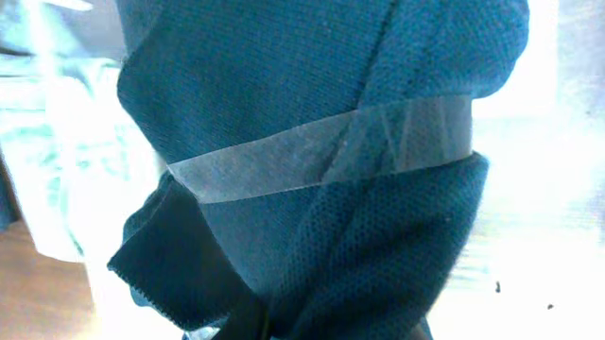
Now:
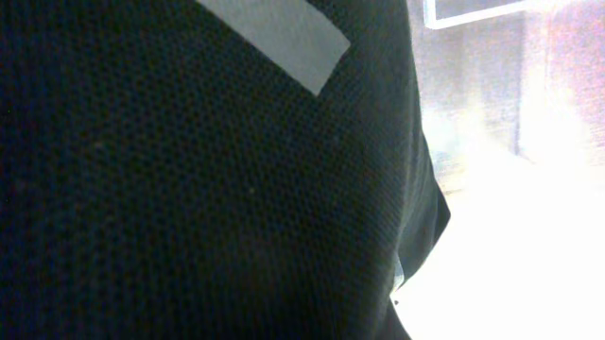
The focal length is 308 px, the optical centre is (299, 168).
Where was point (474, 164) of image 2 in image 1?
out of view
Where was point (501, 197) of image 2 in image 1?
out of view
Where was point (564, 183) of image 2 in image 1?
out of view
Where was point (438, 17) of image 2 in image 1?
out of view
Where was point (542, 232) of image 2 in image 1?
out of view
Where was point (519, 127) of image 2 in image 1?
out of view
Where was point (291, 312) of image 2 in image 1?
on the gripper
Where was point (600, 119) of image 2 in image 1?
out of view
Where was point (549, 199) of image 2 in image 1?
out of view
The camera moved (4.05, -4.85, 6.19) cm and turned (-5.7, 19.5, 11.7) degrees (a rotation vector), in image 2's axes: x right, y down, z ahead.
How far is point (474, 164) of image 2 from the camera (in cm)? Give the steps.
Match in image 1: out of view, so can't triangulate
Estimated depth ≈ 18.5 cm
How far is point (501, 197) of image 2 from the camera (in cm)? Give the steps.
Match in image 1: out of view, so can't triangulate
Estimated depth ≈ 19.4 cm
